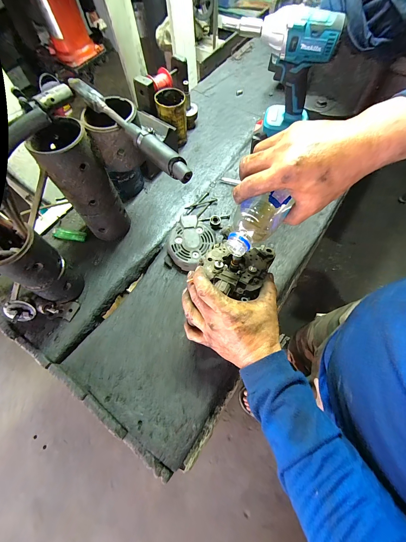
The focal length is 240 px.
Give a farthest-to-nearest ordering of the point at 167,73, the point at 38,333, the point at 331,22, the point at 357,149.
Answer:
the point at 167,73 > the point at 38,333 > the point at 331,22 > the point at 357,149

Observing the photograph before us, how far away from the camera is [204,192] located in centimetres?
59.6

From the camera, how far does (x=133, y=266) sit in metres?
0.524

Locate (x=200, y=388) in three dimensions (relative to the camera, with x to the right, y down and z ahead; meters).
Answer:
(-0.004, 0.213, 0.428)

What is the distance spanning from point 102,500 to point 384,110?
142.9 cm

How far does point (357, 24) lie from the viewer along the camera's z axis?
485 millimetres

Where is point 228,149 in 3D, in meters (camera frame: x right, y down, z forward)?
(0.071, -0.340, 0.660)

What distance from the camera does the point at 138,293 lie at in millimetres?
502

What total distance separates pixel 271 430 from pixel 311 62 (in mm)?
573

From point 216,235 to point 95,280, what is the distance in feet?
0.935

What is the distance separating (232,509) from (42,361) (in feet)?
3.357

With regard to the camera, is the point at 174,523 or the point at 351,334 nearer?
the point at 351,334

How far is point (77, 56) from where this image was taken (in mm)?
660

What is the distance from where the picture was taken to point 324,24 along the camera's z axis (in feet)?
1.183

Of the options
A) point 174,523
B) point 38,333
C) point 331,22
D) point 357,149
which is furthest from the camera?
point 174,523

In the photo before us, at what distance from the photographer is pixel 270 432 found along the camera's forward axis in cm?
27.0

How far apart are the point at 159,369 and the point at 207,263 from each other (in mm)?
233

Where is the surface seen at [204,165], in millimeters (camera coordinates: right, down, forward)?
(3, -288, 640)

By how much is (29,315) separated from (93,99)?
1.316 feet

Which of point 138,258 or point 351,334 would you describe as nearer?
point 351,334

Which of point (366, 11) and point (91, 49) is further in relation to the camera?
point (91, 49)

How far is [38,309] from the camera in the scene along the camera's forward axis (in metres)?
0.456

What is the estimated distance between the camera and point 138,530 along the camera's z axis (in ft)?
2.917
